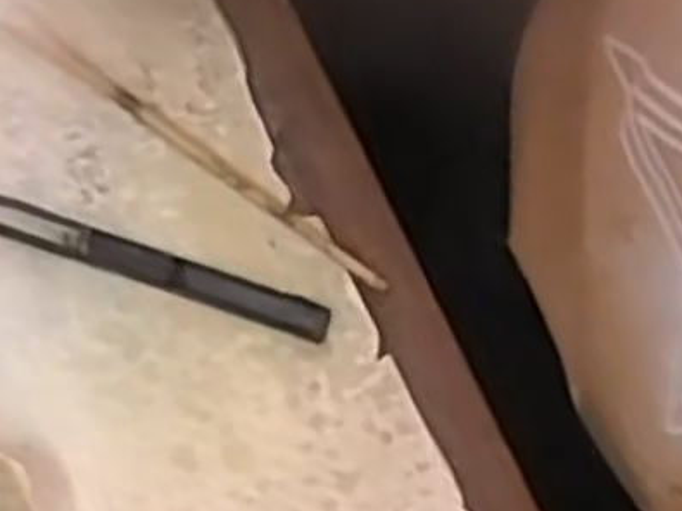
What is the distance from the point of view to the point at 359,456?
414mm

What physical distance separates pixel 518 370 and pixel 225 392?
163mm

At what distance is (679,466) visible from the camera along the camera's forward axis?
412 millimetres

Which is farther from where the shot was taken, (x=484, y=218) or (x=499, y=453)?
(x=484, y=218)

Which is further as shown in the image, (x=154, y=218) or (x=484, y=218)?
(x=484, y=218)

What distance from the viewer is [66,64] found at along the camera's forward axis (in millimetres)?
441

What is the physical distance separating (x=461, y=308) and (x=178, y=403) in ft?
0.539

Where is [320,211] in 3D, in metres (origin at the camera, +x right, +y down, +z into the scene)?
(-0.007, -0.014, 0.436)

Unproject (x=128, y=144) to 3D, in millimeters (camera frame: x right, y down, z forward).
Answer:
(-69, -36, 438)

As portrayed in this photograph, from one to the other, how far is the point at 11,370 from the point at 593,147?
0.646 ft

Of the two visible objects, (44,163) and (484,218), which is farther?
(484,218)

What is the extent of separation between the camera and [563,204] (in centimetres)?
46.1

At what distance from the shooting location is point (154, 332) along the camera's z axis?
0.422 metres

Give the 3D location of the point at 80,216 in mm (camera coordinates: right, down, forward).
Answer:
(-83, -12, 429)

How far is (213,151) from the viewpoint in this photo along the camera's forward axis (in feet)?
1.421

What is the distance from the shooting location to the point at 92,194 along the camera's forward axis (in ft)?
1.417

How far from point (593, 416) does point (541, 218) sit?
0.070 metres

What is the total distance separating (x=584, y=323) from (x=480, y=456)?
0.062 meters

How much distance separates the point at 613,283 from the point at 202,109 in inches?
5.50

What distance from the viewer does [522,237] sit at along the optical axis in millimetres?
493

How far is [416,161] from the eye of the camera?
57.5 cm
